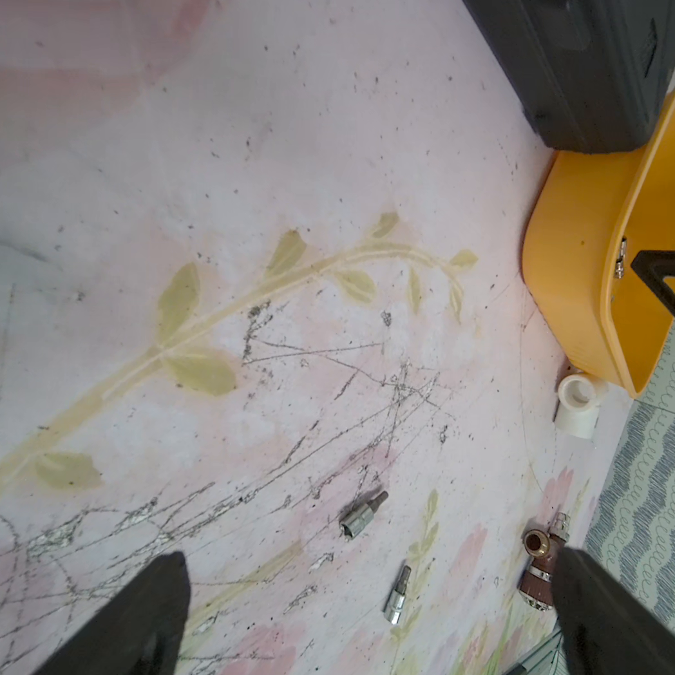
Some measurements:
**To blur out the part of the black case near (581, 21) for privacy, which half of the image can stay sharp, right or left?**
Left.

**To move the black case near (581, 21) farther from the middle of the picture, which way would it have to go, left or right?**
Right.

